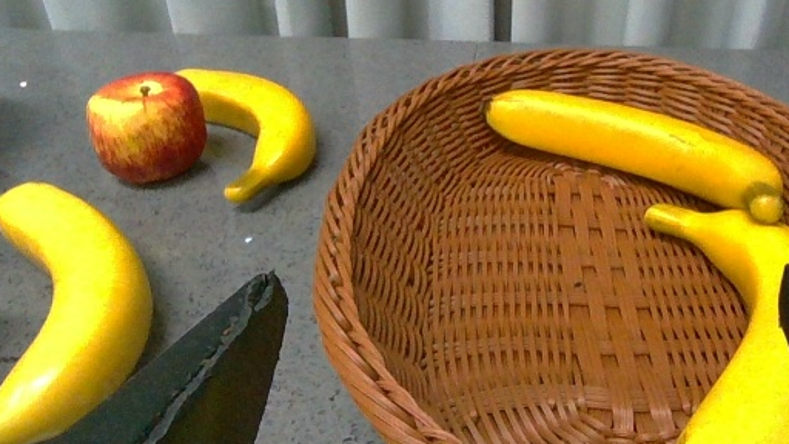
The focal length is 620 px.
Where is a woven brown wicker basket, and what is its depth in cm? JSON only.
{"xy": [527, 343], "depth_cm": 27.9}
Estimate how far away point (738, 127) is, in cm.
37.1
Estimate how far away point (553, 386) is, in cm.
25.9
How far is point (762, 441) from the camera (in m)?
0.188
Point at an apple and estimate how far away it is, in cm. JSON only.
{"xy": [147, 127], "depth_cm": 38.2}
